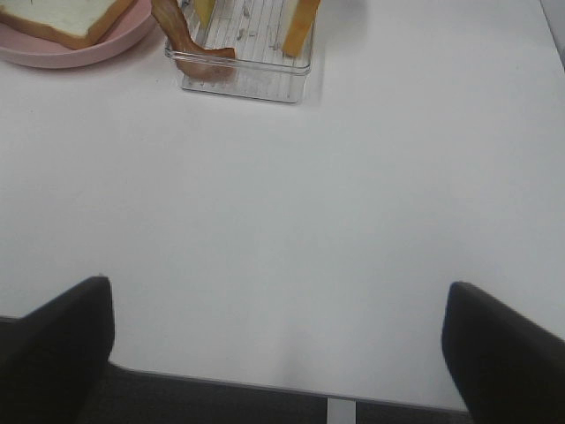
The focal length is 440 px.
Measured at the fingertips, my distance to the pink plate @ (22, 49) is 44.0 cm.
